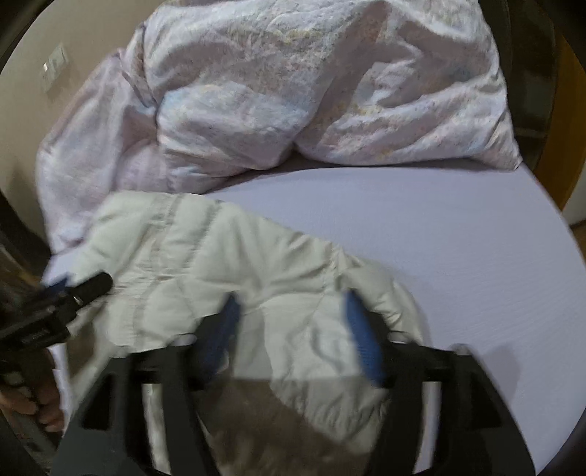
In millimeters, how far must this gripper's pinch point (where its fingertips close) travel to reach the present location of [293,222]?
132

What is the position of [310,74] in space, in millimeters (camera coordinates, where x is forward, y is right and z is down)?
(207, 21, -185)

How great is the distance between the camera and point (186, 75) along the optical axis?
0.24 metres

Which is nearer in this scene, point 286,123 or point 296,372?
point 296,372

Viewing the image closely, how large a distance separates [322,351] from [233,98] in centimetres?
29.4

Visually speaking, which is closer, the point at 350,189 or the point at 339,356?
the point at 339,356

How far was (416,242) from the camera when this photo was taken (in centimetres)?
19.9

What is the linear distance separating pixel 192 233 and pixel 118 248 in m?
0.08

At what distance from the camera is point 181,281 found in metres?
0.13

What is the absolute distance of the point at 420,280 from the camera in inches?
6.87

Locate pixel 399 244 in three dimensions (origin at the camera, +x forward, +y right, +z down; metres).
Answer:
(0.202, 0.105, 0.006)

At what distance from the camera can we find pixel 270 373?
8.8 cm

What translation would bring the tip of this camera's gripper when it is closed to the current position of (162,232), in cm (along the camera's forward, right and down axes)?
(2.3, -9.9, -4.1)

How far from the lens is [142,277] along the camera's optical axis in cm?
13.6

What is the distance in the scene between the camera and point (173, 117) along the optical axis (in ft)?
0.87

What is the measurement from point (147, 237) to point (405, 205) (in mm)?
257

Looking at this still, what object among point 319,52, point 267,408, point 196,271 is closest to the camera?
point 267,408

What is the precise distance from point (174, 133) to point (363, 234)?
11.46 inches

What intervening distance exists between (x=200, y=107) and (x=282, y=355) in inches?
12.14

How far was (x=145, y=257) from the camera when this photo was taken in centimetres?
14.5

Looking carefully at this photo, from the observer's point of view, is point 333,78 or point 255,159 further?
point 255,159

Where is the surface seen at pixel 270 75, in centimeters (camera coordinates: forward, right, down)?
(21.9, -2.6, -19.4)

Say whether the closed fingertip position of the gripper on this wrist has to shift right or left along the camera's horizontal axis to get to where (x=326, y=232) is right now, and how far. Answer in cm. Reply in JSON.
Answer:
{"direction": "right", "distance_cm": 3.4}

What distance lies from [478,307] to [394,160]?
0.676 feet

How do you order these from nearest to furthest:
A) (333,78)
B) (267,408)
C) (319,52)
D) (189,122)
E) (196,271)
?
(267,408) < (196,271) < (319,52) < (333,78) < (189,122)

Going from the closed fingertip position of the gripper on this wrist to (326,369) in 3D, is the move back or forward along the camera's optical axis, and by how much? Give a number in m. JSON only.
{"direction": "back", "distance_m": 0.041}

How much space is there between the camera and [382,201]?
0.24m
